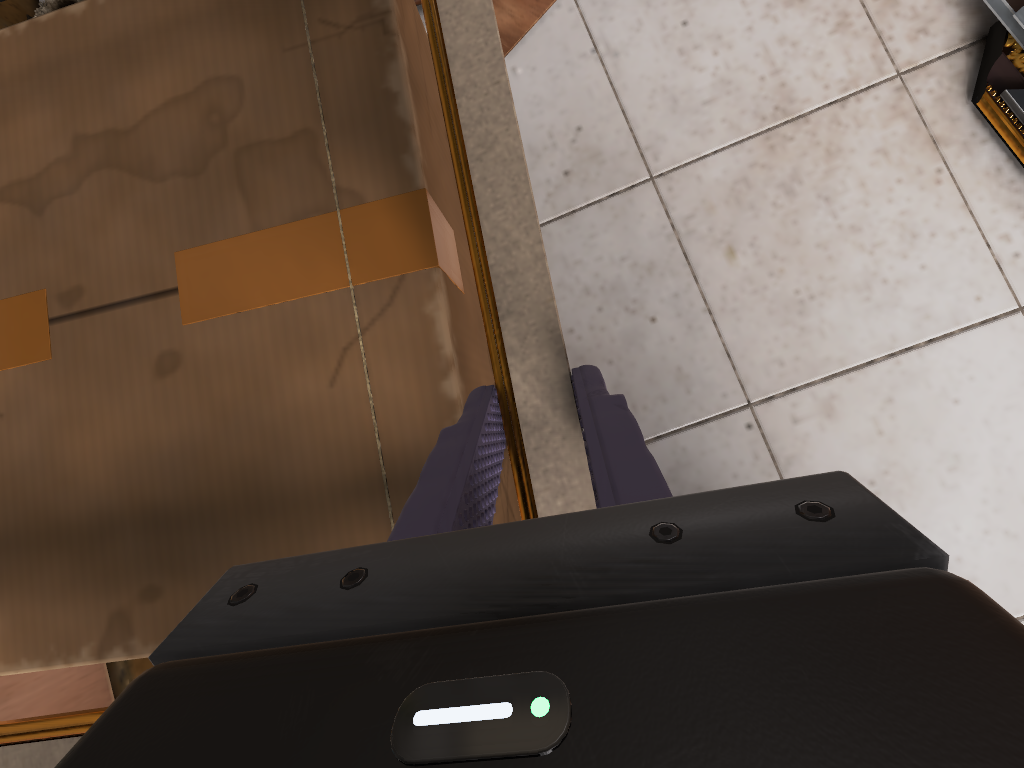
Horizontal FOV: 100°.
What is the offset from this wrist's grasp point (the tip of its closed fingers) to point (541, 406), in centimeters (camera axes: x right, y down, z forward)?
(0.1, 0.2, -0.9)

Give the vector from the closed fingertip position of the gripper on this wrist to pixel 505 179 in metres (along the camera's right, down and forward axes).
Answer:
(-0.014, -0.095, -0.001)

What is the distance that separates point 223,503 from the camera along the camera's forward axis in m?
0.258

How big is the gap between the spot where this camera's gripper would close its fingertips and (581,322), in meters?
0.368

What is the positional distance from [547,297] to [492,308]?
23 mm

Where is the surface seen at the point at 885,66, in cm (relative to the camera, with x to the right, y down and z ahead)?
(43.8, -37.2, 50.6)

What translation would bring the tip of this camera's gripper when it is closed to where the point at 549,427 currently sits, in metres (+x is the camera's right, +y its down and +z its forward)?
(0.004, 0.010, -0.010)

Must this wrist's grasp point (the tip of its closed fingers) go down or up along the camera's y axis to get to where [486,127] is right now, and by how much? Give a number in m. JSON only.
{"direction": "up", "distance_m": 0.119}

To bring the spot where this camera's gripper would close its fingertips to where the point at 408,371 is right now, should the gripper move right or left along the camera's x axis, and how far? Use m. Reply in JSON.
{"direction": "left", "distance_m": 0.071}

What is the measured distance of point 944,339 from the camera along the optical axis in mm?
479

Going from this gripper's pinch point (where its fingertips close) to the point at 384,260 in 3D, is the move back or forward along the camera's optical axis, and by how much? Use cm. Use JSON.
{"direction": "forward", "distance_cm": 6.8}

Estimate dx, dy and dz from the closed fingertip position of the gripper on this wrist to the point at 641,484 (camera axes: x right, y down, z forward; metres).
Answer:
(0.017, 0.014, -0.091)

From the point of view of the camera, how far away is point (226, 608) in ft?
0.236

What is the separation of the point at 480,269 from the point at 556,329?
1.66 inches

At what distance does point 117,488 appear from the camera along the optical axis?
26.8 cm

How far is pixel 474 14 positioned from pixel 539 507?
0.709 ft

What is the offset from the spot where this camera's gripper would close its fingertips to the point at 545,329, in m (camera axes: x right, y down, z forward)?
(0.003, -0.030, -0.007)

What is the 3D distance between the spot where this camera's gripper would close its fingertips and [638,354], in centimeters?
36.9

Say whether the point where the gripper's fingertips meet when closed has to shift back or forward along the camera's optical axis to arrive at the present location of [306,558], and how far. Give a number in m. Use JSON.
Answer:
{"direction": "back", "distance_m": 0.106}

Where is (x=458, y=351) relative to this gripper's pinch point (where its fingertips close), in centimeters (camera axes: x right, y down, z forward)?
(-4.3, -2.7, 7.3)
